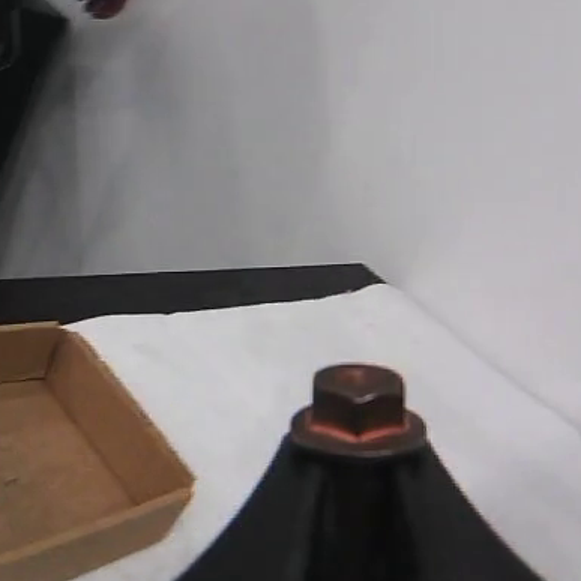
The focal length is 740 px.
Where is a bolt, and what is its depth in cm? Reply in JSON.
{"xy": [359, 400], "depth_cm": 10.5}
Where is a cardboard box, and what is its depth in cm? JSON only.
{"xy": [15, 472], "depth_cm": 41.4}
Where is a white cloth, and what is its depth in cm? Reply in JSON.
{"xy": [222, 377], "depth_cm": 59.0}
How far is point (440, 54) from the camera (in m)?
0.862
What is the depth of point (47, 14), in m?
1.318
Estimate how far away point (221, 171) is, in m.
1.116
